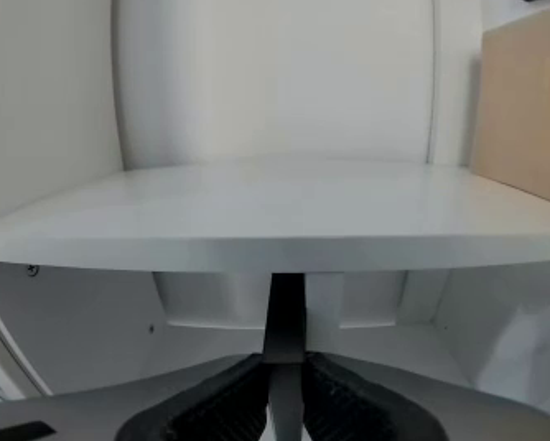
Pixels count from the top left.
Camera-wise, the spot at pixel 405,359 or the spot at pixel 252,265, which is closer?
the spot at pixel 252,265
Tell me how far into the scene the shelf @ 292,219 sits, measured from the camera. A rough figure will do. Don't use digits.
four inches
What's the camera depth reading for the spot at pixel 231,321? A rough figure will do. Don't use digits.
seventeen inches
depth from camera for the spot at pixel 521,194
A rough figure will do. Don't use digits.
six inches
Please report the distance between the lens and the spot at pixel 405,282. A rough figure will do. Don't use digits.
fourteen inches
